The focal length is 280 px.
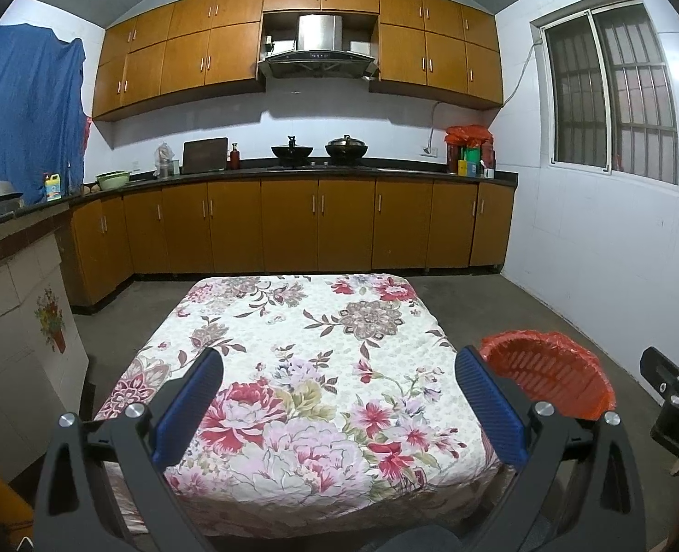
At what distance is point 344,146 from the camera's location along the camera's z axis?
182.9 centimetres

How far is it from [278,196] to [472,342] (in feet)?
4.797

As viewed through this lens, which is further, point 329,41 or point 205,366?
point 329,41

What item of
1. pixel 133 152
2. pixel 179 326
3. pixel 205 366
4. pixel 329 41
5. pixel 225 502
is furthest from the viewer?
pixel 133 152

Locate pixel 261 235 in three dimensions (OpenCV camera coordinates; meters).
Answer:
(-0.526, -0.273, 1.858)

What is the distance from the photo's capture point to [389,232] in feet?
6.360

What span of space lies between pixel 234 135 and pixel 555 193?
8.265 ft

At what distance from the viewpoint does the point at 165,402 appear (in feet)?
0.235

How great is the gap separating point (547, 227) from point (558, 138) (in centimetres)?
70.9

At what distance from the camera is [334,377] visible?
0.393 metres

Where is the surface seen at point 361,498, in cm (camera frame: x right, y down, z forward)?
(2.3, 23.1, 22.5)

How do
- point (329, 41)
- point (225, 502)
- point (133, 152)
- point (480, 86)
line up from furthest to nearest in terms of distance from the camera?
point (133, 152)
point (480, 86)
point (329, 41)
point (225, 502)

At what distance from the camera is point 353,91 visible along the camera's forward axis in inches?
80.03

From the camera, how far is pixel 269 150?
2.148m

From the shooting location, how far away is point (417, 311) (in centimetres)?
57.5

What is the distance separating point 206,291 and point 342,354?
1.305 ft

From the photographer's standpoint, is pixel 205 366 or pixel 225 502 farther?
pixel 225 502

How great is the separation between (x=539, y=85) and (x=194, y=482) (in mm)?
2538

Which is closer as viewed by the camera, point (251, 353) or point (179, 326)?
point (251, 353)

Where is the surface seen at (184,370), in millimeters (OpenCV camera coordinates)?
(-241, 149, 377)

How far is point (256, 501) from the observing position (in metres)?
0.214

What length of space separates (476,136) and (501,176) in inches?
16.00

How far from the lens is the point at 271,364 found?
1.364 ft
